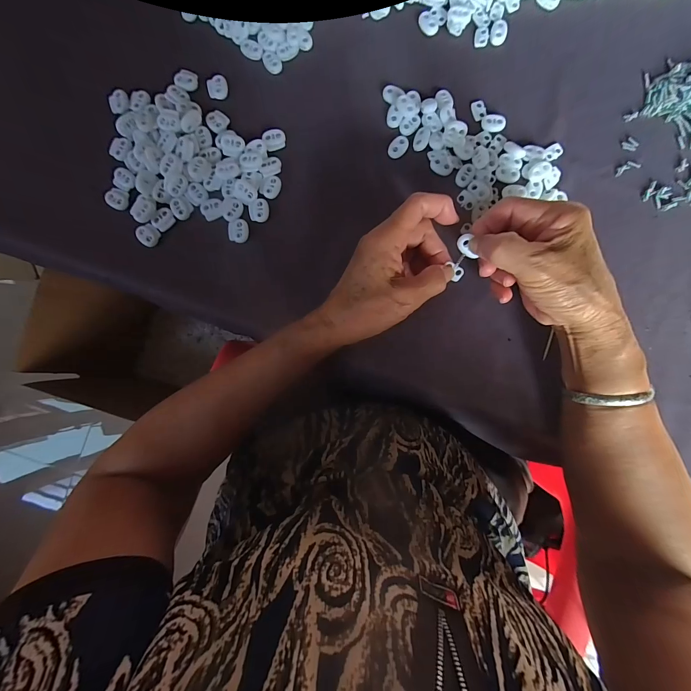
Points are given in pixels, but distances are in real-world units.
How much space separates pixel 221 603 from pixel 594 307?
0.984 ft

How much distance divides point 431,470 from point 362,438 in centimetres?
6.8

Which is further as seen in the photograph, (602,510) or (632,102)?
(632,102)

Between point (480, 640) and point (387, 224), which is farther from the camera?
point (387, 224)

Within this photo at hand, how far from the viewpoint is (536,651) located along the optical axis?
179 mm

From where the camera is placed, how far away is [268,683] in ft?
0.44

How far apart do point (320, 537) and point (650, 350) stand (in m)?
0.34

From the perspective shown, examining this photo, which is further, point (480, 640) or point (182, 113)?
point (182, 113)

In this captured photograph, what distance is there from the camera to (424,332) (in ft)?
1.05

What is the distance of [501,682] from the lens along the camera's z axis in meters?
0.16

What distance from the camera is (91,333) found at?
0.69m

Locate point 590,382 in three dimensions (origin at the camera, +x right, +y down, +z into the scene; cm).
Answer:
(19.1, 2.9, 24.9)

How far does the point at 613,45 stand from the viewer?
0.32 meters

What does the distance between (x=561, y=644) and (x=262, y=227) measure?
0.38 m

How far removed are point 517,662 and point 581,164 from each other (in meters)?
0.40

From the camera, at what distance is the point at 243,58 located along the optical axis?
0.32 m

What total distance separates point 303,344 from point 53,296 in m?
0.63

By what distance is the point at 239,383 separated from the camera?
25.7cm

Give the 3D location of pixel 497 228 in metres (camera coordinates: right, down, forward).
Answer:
(0.120, -0.092, 0.251)

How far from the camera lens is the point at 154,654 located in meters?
0.14

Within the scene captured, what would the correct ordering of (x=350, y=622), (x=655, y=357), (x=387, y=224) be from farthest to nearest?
(x=655, y=357) → (x=387, y=224) → (x=350, y=622)

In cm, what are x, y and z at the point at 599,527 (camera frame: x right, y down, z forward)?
(20.6, 14.8, 25.9)

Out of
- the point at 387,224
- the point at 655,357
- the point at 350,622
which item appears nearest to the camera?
the point at 350,622
